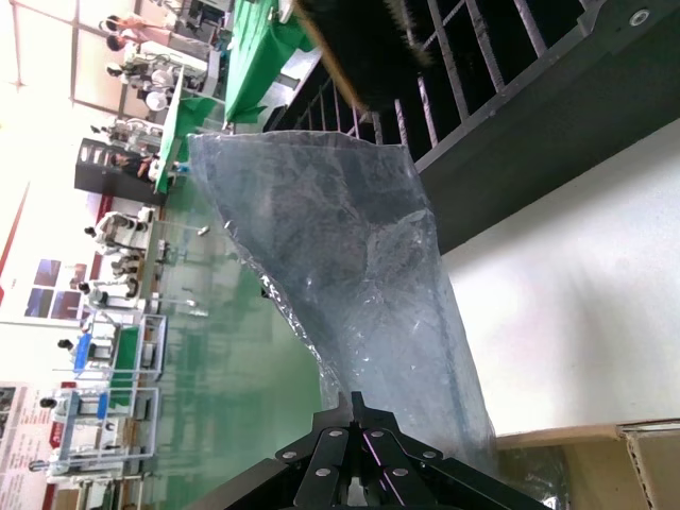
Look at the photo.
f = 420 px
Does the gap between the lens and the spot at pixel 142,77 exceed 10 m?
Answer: no
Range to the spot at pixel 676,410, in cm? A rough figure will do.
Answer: 31 cm
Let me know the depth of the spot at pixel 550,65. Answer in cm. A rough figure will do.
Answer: 29 cm
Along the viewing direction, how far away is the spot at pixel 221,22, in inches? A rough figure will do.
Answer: 228 in
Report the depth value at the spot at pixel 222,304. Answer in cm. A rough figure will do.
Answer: 440 cm
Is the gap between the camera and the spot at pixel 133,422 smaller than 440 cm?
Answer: no
